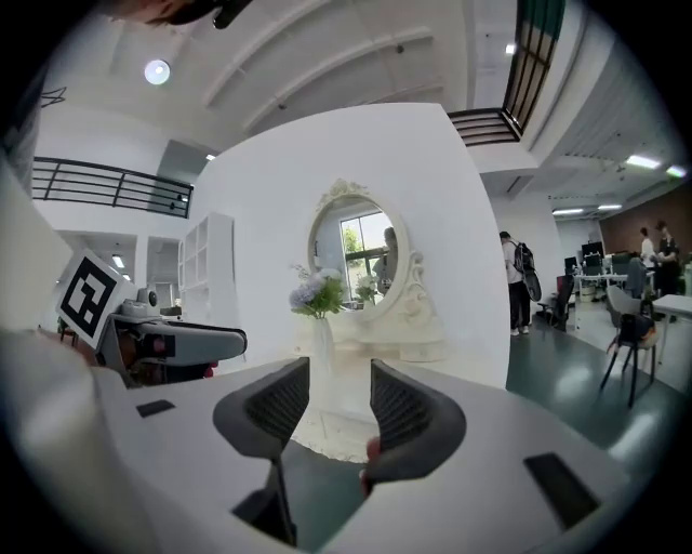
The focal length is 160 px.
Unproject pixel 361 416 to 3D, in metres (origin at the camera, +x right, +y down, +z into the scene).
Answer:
(0.042, 0.315, 0.305)

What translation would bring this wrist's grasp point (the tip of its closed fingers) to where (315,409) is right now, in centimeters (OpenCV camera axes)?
(-7.2, 31.6, 27.4)

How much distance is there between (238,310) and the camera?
1.233 m

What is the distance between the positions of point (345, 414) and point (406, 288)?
0.497 metres

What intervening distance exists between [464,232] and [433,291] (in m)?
0.277

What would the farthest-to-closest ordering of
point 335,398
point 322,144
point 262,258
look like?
1. point 262,258
2. point 322,144
3. point 335,398

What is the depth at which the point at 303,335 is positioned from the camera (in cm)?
75.7

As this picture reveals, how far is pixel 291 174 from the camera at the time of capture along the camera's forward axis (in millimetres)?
950

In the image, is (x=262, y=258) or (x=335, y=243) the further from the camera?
(x=262, y=258)

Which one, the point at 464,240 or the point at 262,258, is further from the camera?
the point at 262,258

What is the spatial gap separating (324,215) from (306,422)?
2.925ft

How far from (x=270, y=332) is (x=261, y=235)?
0.682 metres

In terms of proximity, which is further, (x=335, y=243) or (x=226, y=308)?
(x=226, y=308)

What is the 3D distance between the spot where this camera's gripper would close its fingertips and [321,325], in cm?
40.0

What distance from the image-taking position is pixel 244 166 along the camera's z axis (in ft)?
4.208

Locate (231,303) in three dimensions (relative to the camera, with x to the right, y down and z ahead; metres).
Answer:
(-0.959, 0.222, 1.238)

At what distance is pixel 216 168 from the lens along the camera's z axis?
5.576 ft

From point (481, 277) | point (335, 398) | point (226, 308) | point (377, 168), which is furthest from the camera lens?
point (226, 308)

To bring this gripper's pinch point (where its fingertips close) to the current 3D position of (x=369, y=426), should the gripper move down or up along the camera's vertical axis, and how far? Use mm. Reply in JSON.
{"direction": "down", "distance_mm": 301}

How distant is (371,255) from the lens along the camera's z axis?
28.93 inches

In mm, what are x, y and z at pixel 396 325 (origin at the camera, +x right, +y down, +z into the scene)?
(222, 199, 651)

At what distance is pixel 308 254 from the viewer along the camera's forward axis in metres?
0.847

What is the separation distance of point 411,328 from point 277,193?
3.755 ft

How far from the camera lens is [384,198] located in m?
0.684

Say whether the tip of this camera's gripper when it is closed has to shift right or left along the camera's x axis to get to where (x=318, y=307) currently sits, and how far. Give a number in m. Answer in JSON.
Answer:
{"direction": "left", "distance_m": 0.067}

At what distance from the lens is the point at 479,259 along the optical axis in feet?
1.759

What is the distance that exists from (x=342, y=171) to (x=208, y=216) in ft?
4.076
